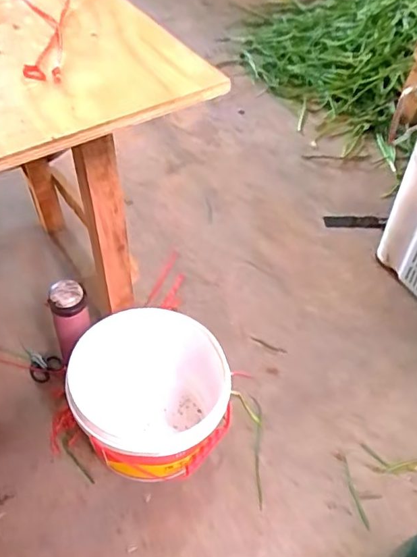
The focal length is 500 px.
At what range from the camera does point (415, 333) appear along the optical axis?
106.0 cm

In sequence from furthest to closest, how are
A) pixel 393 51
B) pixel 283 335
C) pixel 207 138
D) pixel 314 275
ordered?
pixel 393 51
pixel 207 138
pixel 314 275
pixel 283 335

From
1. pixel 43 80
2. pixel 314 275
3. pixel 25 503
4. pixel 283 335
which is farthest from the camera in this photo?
pixel 314 275

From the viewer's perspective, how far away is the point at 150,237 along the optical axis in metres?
1.17

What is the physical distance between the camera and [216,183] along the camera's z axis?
1.35 meters

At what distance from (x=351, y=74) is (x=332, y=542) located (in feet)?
4.60

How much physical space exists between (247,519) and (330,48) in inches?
60.41

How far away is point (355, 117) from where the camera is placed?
5.244 ft

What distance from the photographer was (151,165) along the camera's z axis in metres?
1.34

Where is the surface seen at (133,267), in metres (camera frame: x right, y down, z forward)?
(-0.134, -0.008, 0.891)

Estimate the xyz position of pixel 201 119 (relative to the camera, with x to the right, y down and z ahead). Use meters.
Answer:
(-0.030, -0.405, 1.514)

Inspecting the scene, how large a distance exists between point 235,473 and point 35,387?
0.40 m

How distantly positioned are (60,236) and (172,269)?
0.972 ft

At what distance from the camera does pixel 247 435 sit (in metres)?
0.84

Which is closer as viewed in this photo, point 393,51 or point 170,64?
point 170,64

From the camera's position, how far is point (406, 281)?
113.3 centimetres

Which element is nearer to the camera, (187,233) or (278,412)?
(278,412)

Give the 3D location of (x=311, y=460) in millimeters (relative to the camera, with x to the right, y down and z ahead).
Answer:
(176, 317, 834)

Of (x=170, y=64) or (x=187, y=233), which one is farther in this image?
(x=187, y=233)

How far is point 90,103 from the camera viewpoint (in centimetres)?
53.9

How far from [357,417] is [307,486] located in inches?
6.59

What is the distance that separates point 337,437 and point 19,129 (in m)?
0.69

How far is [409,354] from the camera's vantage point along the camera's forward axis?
3.330 ft
